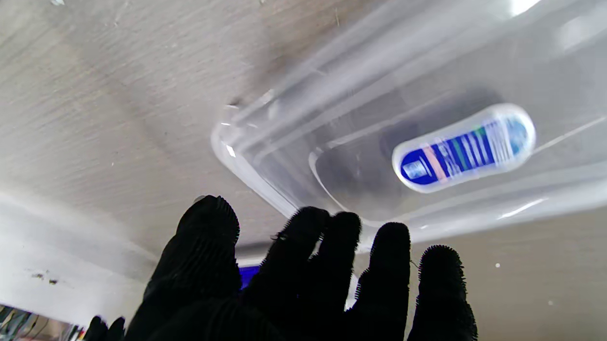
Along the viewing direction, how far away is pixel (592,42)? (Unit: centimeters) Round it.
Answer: About 9 centimeters from the camera.
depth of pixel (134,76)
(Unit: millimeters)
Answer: It's about 120 millimeters away.
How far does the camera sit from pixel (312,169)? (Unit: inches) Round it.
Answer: I'd say 6 inches.
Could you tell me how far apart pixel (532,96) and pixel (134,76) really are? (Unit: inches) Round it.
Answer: About 7 inches apart.
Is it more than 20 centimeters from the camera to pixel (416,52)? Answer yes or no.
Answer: no
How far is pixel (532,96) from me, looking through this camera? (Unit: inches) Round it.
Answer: It's 4 inches away.
